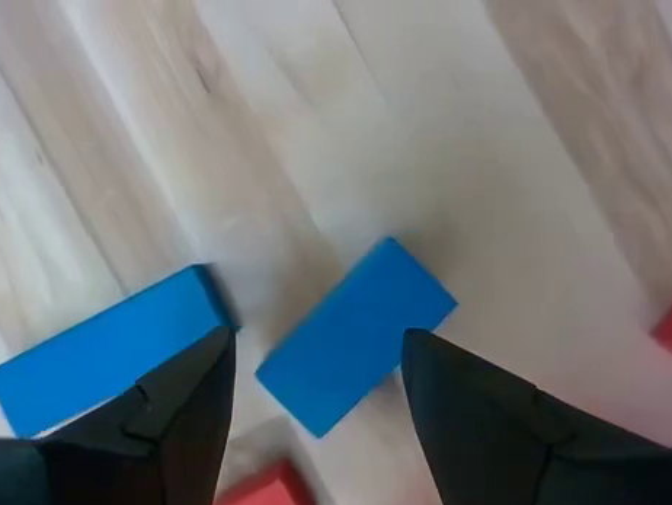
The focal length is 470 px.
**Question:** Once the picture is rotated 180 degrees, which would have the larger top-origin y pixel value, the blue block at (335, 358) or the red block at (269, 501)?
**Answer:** the blue block

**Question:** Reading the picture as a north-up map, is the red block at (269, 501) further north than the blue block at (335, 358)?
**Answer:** no

